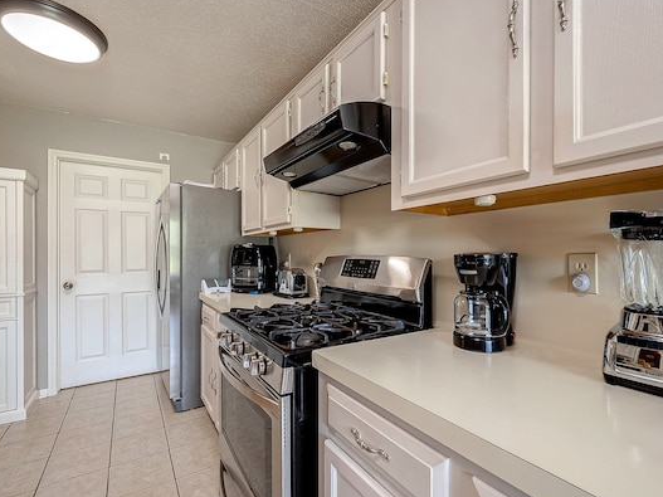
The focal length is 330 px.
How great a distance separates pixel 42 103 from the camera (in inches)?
106

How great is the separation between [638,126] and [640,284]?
0.40 metres

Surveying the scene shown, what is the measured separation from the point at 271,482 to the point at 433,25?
1.54 metres

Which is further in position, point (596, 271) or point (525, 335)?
point (525, 335)

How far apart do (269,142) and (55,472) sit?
2.24 m

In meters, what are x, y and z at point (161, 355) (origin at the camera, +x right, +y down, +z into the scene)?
(-1.54, 0.97, 2.97)

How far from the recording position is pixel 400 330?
1320 millimetres

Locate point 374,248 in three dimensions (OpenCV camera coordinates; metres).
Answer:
(0.23, 0.00, 1.80)

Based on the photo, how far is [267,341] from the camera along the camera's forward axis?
1.14 m

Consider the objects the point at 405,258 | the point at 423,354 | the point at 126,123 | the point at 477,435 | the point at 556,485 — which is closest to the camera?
the point at 556,485

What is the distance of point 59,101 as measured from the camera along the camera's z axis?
2.65 metres

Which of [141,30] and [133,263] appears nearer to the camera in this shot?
[141,30]

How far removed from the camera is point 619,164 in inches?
26.8

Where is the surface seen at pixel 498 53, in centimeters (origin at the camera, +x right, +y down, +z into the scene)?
(44, -51, 88)

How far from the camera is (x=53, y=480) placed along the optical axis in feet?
5.67

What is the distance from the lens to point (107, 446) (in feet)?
6.69

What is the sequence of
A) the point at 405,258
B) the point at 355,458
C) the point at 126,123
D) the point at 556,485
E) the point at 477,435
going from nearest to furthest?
the point at 556,485
the point at 477,435
the point at 355,458
the point at 405,258
the point at 126,123

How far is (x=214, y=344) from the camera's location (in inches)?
80.3

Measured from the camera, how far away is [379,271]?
1.60 m

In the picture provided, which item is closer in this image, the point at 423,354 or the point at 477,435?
the point at 477,435

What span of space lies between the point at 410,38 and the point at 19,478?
9.22 ft

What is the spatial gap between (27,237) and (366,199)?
8.70ft

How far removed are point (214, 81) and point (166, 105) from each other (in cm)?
65
